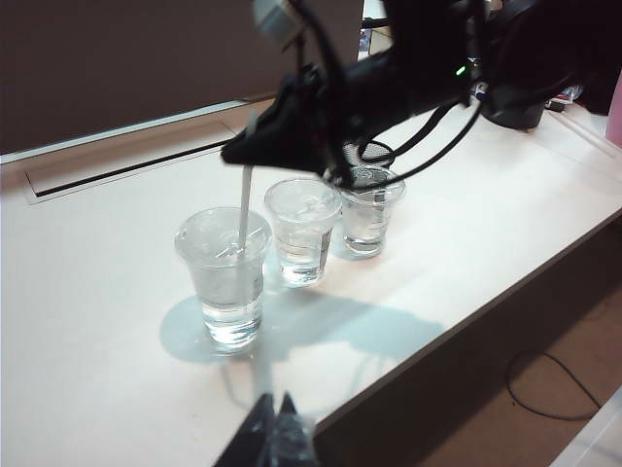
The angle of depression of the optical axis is 40 deg.
